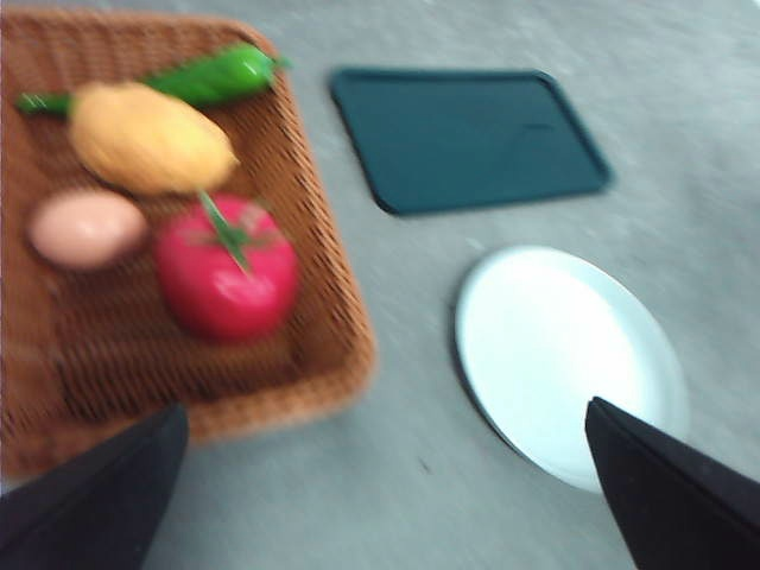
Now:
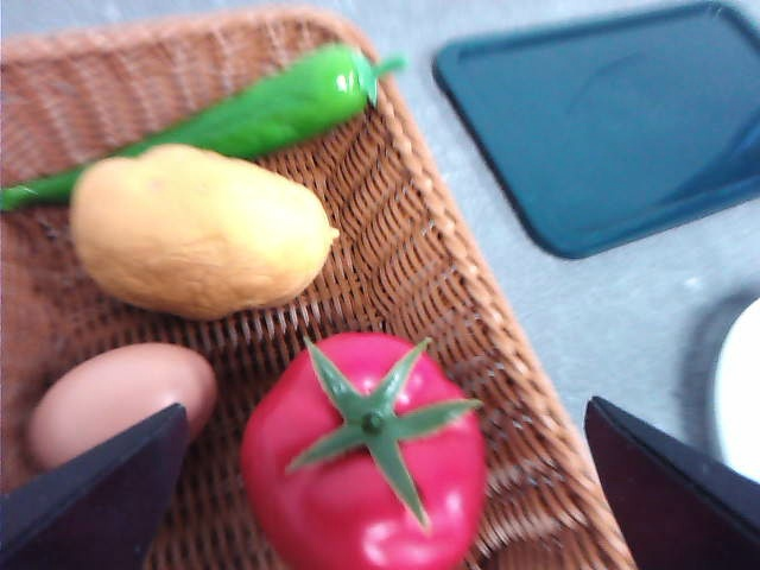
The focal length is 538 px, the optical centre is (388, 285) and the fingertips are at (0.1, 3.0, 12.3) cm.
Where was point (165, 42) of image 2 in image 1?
[141, 26]
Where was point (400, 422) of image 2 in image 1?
[248, 241]
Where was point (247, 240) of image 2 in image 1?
[176, 143]
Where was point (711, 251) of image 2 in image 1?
[494, 229]
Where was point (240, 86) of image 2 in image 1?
[186, 62]
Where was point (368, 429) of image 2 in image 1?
[229, 241]
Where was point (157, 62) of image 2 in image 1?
[134, 37]
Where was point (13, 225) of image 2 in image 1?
[28, 125]
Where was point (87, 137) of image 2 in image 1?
[82, 77]
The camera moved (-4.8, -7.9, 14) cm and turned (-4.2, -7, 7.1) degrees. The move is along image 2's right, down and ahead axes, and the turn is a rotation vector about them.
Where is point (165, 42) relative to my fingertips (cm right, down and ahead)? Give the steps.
Same point in image 1: (141, 26)
Lens distortion: small
Corrected for the turn = (141, 26) rotated by (4.2, 7, -7.1) degrees = (178, 19)
Disparity in y = 19 - 42 = -23 px
Pixels from centre = 19 - 285 = -266 px
Depth = (focal length * move down - pixels from centre * move ahead) / disparity = (538 * (-7.9) - (-266) * 14) / (-23) = (-4250.2 - (-3724)) / (-23) = -526.2 / (-23) = 22.9 cm
Right of the camera = (x - centre x) * depth / focal length = (165 - 388) * 22.9 / 538 = -9.5 cm
Down from the camera = (y - centre y) * depth / focal length = (42 - 285) * 22.9 / 538 = -10.3 cm
Offset = (right, down, depth) - fingertips = (-9.5, -10.3, 22.9) - (0.1, 3.0, 12.3) = (-9.6, -13.3, 10.6) cm
Between the fingers? no
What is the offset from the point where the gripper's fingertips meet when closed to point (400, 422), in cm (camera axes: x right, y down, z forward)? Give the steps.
Same point in image 1: (248, 241)
Lens distortion: small
Corrected for the turn = (248, 241) rotated by (4.2, 7, -7.1) degrees = (309, 216)
Disparity in y = 216 - 422 = -206 px
Pixels from centre = 216 - 285 = -69 px
Depth = (focal length * move down - pixels from centre * move ahead) / disparity = (538 * (-7.9) - (-69) * 14) / (-206) = (-4250.2 - (-966)) / (-206) = -3284.2 / (-206) = 15.9 cm
Right of the camera = (x - centre x) * depth / focal length = (400 - 388) * 15.9 / 538 = 0.4 cm
Down from the camera = (y - centre y) * depth / focal length = (422 - 285) * 15.9 / 538 = 4.0 cm
Offset = (right, down, depth) - fingertips = (0.4, 4.0, 15.9) - (0.1, 3.0, 12.3) = (0.3, 1.0, 3.6) cm
Between the fingers? no
